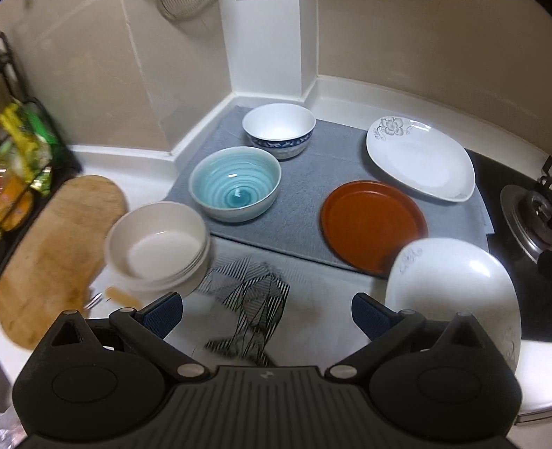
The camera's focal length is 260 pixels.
How far would I have to move to get from the point at x=217, y=309 to the point at x=443, y=145 in a straight line, in millimetres?
Answer:
557 mm.
How far would I have to move to get from the point at x=188, y=43 to the point at x=394, y=43 in a straight line, in millimetres?
Answer:
533 mm.
How far would I have to move to get from the point at x=446, y=193 to the point at x=207, y=20 in a straight line, in millimetres?
Answer:
552 mm.
The point at x=188, y=43: less than 200 mm from camera? True or false?
Answer:
False.
Camera-to-point at x=438, y=314 range, in millimetres?
Answer:
271 mm.
How much more depth does the point at x=446, y=193 have than the point at x=217, y=309, in millimetres?
Answer:
108 mm.
which is nearer, the point at x=207, y=20 or the point at x=394, y=43
Answer:
The point at x=207, y=20.
